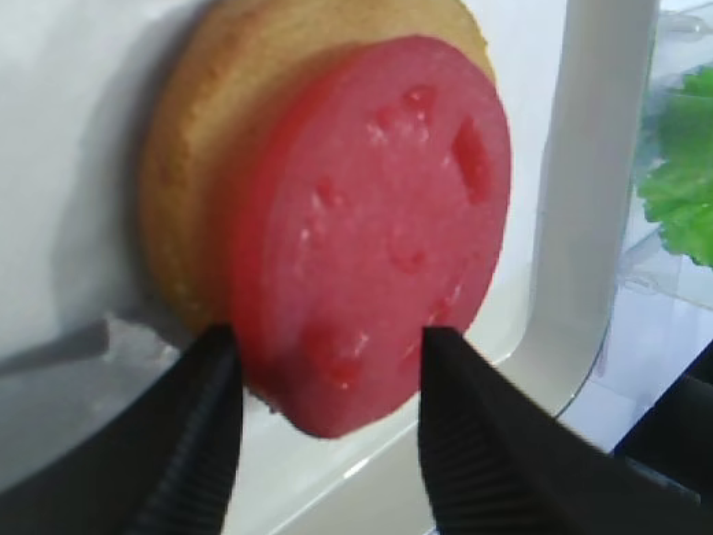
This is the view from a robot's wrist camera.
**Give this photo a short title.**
Tomato Slice on a Bun

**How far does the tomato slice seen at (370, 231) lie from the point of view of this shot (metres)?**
around 0.12 m

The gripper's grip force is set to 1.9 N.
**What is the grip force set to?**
The grip force is set to 1.9 N.

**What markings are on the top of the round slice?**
It has several small, darker red indentations scattered across its smooth face.

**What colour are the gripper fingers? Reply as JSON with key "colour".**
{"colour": "black"}

